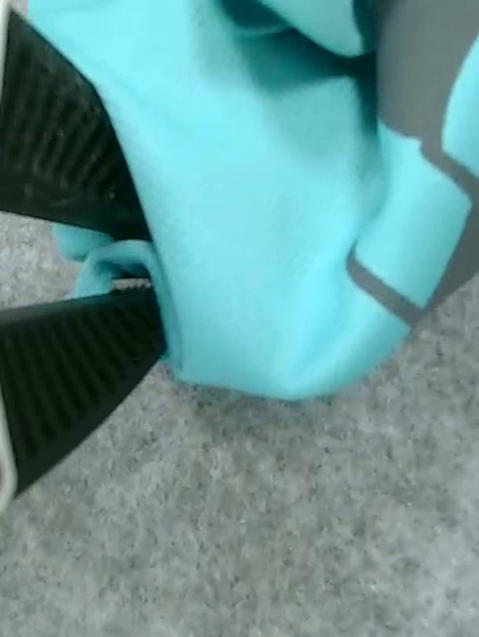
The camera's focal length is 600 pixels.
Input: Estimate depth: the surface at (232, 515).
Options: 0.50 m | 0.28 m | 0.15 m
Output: 0.15 m
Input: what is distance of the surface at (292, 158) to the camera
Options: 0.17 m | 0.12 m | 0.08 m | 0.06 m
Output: 0.12 m
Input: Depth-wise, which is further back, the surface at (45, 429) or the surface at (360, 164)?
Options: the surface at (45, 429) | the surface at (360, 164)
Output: the surface at (360, 164)
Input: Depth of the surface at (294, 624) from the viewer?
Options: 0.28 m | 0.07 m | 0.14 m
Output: 0.14 m
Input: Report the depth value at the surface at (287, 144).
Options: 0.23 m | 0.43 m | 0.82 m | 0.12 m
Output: 0.12 m
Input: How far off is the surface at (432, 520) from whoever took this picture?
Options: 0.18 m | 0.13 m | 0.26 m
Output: 0.13 m
